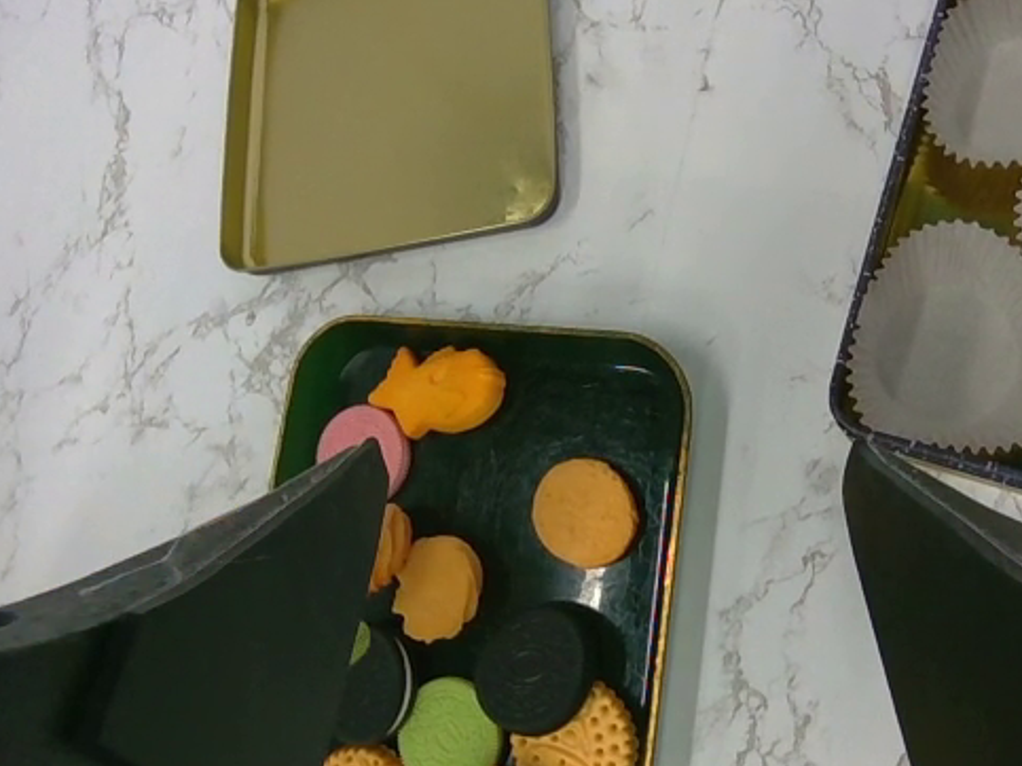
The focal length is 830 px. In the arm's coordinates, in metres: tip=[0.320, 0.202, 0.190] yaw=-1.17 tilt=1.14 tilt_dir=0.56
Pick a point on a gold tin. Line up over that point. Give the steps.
Gold tin: at (392, 70)
Spot straight below the gripper: (761, 516)
Error right in the image ≈ -0.170 m
Error up in the image ≈ 0.219 m
Image right, in the arm's axes = (cos(yaw), sin(yaw)) = (cos(-1.17), sin(-1.17)) = (0.390, -0.921)
Image up, in the arm's axes = (-sin(yaw), cos(yaw)) = (0.921, 0.390)
Move = error right × image right + error up × image up = -0.170 × (0.390, -0.921) + 0.219 × (0.921, 0.390) = (0.135, 0.242) m
Target = tip + move = (0.320, 0.202) + (0.135, 0.242) = (0.455, 0.444) m
Distance to move = √(0.135² + 0.242²) = 0.277 m
Lined up before the move (within 0.02 m)? 0.277 ≥ 0.02, so no
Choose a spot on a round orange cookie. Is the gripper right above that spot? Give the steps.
Round orange cookie: at (578, 764)
Spot straight below the gripper: (761, 516)
Error right in the image ≈ -0.068 m
Error up in the image ≈ -0.089 m
Image right, in the arm's axes = (cos(yaw), sin(yaw)) = (cos(-1.17), sin(-1.17)) = (0.390, -0.921)
Image up, in the arm's axes = (-sin(yaw), cos(yaw)) = (0.921, 0.390)
Move = error right × image right + error up × image up = -0.068 × (0.390, -0.921) + (-0.089) × (0.921, 0.390) = (-0.108, 0.028) m
Target = tip + move = (0.320, 0.202) + (-0.108, 0.028) = (0.212, 0.230) m
Distance to move = √((-0.108)² + 0.028²) = 0.112 m
Lined up (within 0.02 m)? 0.112 ≥ 0.02, so no
